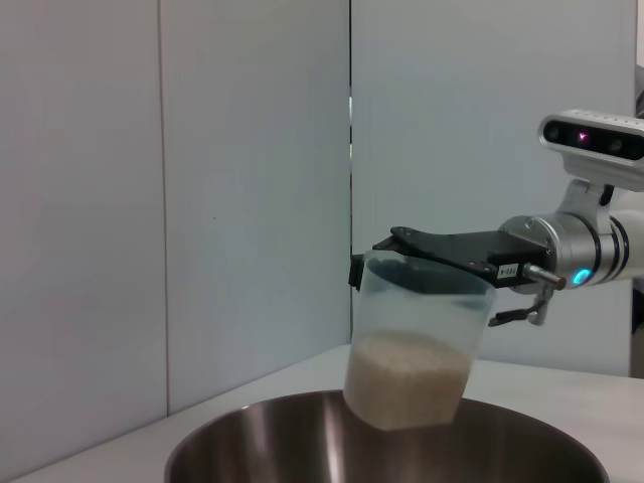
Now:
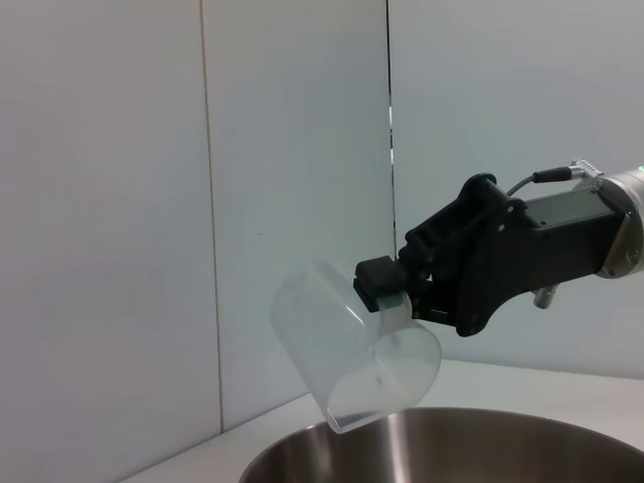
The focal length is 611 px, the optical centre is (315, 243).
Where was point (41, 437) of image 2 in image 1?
out of view
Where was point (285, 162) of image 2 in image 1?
[241, 149]
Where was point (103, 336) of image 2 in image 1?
[45, 316]
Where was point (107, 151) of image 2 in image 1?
[54, 128]
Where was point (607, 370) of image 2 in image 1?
[549, 363]
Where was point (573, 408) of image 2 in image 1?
[513, 397]
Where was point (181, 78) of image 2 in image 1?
[135, 59]
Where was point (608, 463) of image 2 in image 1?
[530, 443]
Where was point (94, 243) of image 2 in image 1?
[38, 220]
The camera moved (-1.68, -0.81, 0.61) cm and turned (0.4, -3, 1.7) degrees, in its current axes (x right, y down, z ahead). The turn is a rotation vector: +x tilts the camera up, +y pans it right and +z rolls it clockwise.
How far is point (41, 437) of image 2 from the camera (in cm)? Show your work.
Same point in image 1: out of view, so can't triangulate
Estimated depth ≈ 48.8 cm
